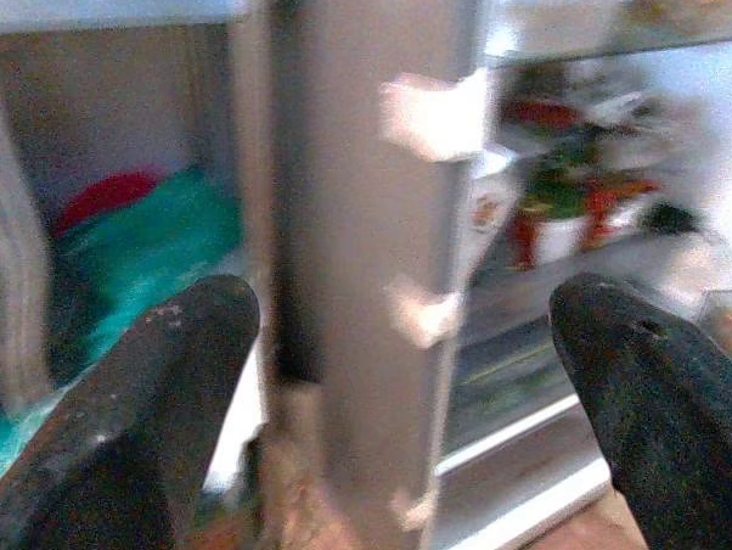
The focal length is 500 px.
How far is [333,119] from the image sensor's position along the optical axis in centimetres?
38.7

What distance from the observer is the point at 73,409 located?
0.059 m

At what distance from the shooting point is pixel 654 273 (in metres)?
0.723

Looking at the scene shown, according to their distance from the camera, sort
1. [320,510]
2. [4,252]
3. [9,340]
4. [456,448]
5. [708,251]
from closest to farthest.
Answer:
[4,252] → [9,340] → [456,448] → [708,251] → [320,510]

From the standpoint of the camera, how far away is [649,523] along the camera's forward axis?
6.9 centimetres

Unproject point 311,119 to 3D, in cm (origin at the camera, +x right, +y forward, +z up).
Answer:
(-4.6, 42.3, 13.2)

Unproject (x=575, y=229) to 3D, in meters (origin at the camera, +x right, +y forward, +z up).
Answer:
(0.263, 0.613, 0.057)

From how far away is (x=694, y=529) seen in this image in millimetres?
60

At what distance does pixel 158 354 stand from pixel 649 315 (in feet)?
0.234

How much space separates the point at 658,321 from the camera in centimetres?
7.2

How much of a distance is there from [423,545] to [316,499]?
0.820 feet

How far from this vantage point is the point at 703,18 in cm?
50.0

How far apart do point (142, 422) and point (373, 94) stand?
297mm

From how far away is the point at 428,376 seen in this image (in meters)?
0.383

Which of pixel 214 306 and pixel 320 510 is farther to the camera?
pixel 320 510

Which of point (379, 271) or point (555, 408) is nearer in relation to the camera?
point (379, 271)

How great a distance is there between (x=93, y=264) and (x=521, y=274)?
475 millimetres

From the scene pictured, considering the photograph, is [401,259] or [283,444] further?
[283,444]

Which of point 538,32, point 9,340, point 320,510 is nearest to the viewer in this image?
point 9,340

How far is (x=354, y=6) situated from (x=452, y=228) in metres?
0.154

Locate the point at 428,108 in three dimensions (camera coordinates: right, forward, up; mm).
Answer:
(35, 274, 92)

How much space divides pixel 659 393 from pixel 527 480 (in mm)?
706

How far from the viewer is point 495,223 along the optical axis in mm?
529
